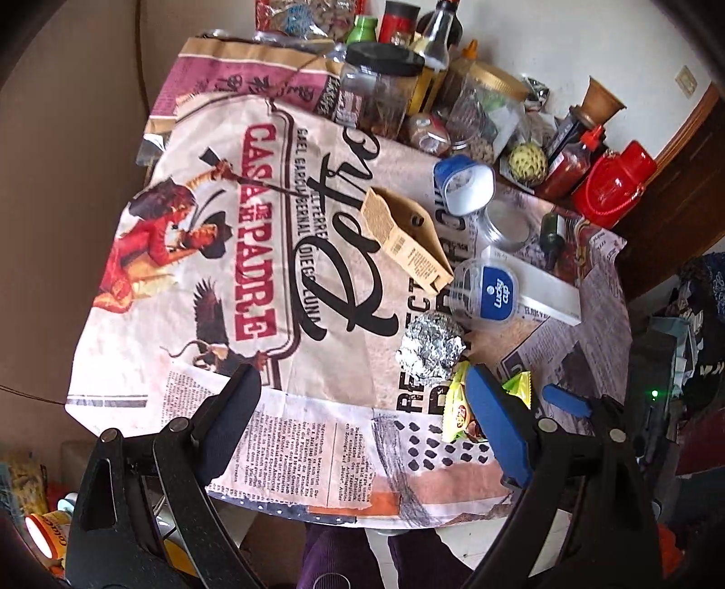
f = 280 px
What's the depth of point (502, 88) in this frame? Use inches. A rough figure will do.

Depth: 10 inches.

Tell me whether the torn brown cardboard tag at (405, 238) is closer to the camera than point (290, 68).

Yes

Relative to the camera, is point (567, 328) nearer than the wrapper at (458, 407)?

No

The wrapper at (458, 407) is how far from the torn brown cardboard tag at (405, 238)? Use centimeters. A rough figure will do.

Around 15 centimeters, point to point.

